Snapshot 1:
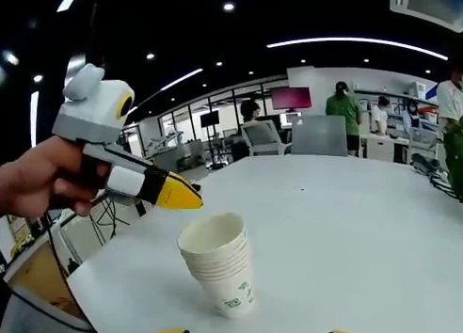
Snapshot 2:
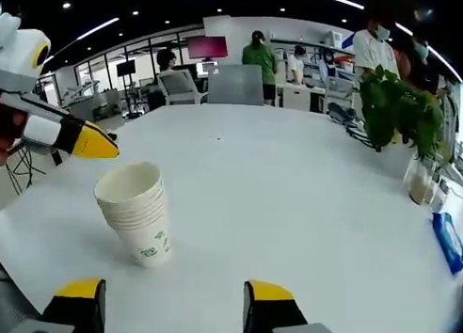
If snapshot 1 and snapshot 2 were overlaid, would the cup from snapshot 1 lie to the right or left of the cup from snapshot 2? Right
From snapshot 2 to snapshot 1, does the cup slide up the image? No
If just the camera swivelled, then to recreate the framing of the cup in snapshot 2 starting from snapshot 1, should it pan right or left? Right
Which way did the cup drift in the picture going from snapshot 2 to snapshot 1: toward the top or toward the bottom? Toward the bottom
